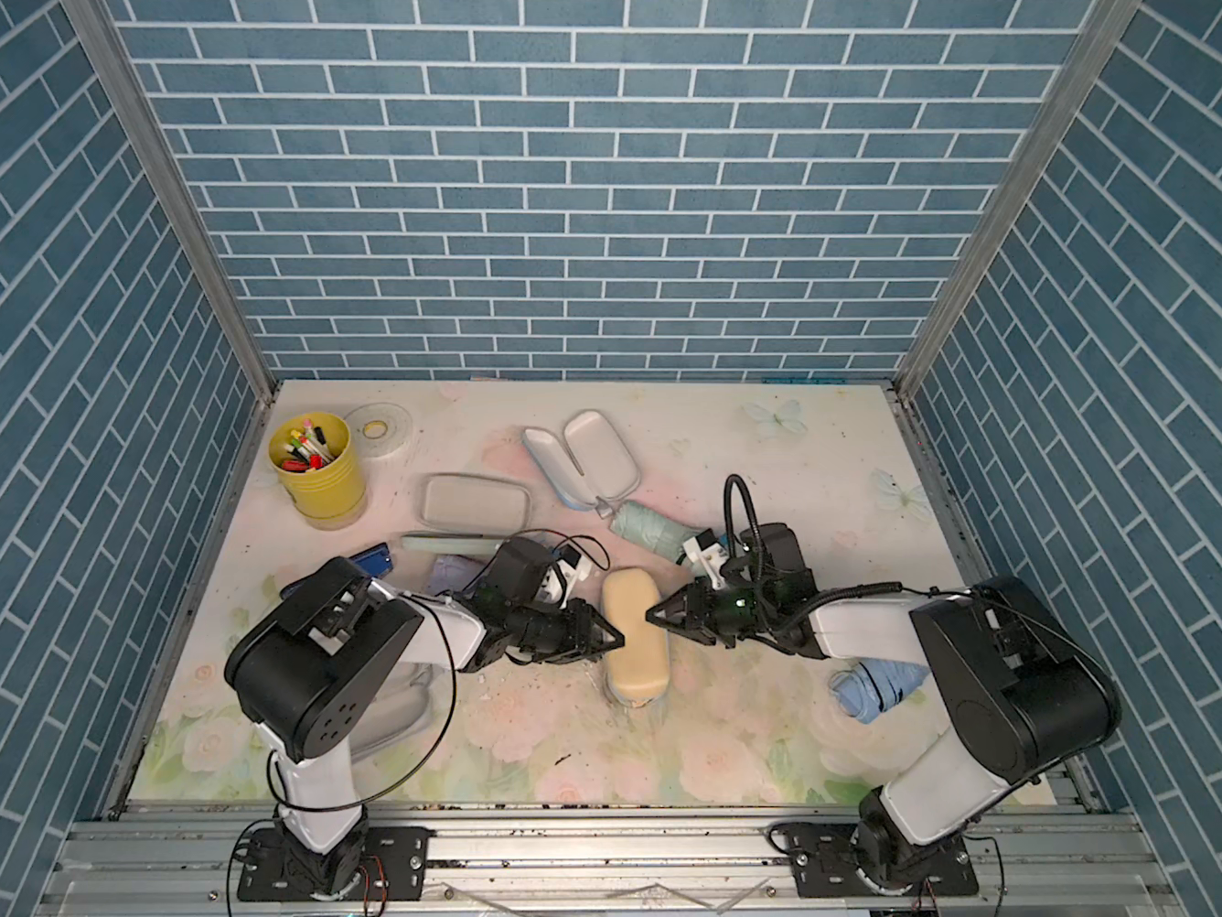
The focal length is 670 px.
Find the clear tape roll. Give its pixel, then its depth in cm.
(378, 430), 116.5 cm
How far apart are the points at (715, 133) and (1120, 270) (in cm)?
51.7
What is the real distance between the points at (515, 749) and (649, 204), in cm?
77.5
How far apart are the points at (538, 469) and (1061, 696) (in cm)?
72.4
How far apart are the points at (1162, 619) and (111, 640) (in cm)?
123.3
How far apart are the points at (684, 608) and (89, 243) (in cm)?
85.6
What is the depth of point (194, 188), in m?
0.97
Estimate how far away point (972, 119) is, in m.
0.91
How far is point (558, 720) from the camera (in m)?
0.86
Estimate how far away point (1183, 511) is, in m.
0.72
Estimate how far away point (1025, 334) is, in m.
0.97
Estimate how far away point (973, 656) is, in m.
0.49
